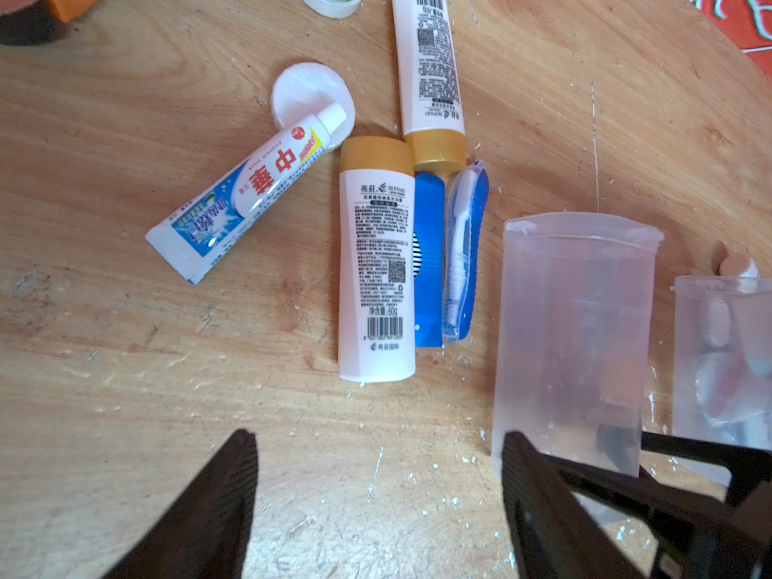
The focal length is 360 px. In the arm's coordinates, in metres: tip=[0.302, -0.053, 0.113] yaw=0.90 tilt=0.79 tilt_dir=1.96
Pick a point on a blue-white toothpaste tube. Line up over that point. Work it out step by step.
Blue-white toothpaste tube: pixel (205, 226)
Spot straight below the gripper: (300, 390)
Gap right in the image ≈ -0.049 m
Gap up in the image ≈ 0.071 m
Image right, in the arm's axes = (cos(yaw), sin(yaw)) = (cos(0.90), sin(0.90)) = (0.622, 0.783)
Image up, in the arm's axes = (-sin(yaw), cos(yaw)) = (-0.783, 0.622)
Move = gap right × image right + gap up × image up = -0.049 × (0.622, 0.783) + 0.071 × (-0.783, 0.622) = (-0.086, 0.006) m
Target = tip + move = (0.302, -0.053) + (-0.086, 0.006) = (0.216, -0.047) m
Distance to move = √((-0.086)² + 0.006²) = 0.086 m
Lined up before the move (within 0.02 m)? 0.086 ≥ 0.02, so no
